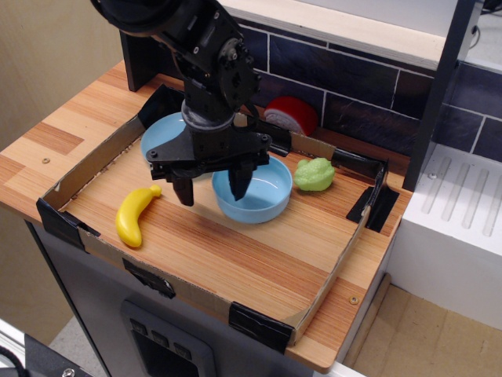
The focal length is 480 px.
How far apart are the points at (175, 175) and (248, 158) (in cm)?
6.2
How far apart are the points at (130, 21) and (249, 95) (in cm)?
13.0
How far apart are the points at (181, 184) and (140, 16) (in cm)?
19.1
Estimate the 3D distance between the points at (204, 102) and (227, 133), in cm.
4.1
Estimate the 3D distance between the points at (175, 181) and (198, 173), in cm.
2.3
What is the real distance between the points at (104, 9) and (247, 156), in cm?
18.7
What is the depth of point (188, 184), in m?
0.397
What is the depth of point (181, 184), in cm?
39.5
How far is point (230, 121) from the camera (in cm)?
34.4
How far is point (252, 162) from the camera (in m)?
0.398
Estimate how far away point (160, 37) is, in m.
0.246
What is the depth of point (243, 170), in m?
0.398
